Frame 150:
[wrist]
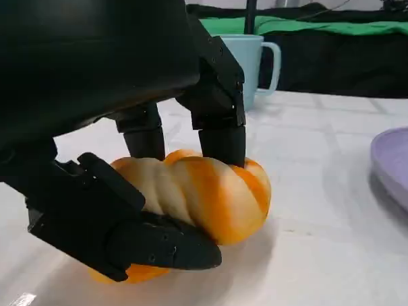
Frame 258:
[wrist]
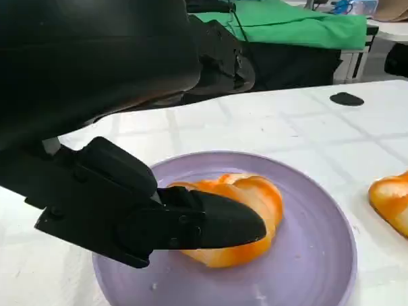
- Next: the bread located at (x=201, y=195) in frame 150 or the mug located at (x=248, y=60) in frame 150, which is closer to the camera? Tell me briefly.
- Pretty sure it's the bread.
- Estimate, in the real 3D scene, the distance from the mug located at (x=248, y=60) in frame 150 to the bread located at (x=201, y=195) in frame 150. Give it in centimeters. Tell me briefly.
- roughly 26.7 centimeters
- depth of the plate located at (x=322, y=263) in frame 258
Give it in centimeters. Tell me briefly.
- Somewhere near 20.0 centimeters.
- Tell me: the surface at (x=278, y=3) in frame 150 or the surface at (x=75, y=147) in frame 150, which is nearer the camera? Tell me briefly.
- The surface at (x=75, y=147) in frame 150 sits closer.
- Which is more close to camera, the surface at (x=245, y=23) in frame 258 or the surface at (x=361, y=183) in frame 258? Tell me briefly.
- I'd say the surface at (x=361, y=183) in frame 258.
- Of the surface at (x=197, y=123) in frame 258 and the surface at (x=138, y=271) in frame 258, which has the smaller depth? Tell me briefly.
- The nearer one is the surface at (x=138, y=271) in frame 258.
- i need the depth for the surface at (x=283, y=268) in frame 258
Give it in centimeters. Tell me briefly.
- It's about 20.4 centimeters away.
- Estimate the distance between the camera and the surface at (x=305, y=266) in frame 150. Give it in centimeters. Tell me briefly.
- 14.7 centimeters from the camera.
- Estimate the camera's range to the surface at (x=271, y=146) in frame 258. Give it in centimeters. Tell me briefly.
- The depth is 36.4 centimeters.
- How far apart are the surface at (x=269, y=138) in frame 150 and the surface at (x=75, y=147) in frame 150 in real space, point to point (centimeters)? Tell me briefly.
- Just about 21.6 centimeters.
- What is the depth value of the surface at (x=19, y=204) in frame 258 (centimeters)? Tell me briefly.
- Close to 27.6 centimeters.
